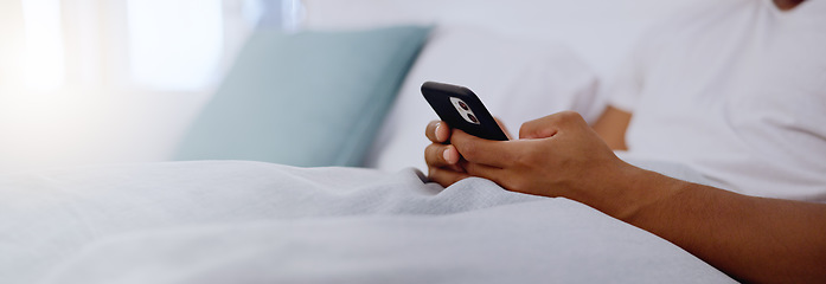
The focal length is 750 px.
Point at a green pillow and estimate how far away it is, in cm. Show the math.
Pixel: (305, 97)
Endpoints: (174, 154), (426, 38)
Span in the image = √((426 - 174)² + (154 - 38)²) = 277 px
Real span ≈ 46.7 cm
Depth = focal length · real span / span in the image = 750 · 46.7 / 277 = 126.4 cm
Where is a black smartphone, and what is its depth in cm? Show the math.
Pixel: (462, 110)
Endpoints: (422, 84), (506, 140)
Span in the image = √((506 - 422)² + (140 - 84)²) = 101 px
Real span ≈ 10.5 cm
Depth = focal length · real span / span in the image = 750 · 10.5 / 101 = 78.0 cm
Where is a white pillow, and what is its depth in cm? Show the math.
Pixel: (492, 81)
Endpoints: (388, 116), (580, 62)
Span in the image = √((580 - 388)² + (116 - 62)²) = 199 px
Real span ≈ 31.5 cm
Depth = focal length · real span / span in the image = 750 · 31.5 / 199 = 118.7 cm
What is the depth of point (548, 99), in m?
1.155
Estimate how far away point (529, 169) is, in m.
0.776
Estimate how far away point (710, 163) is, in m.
0.974
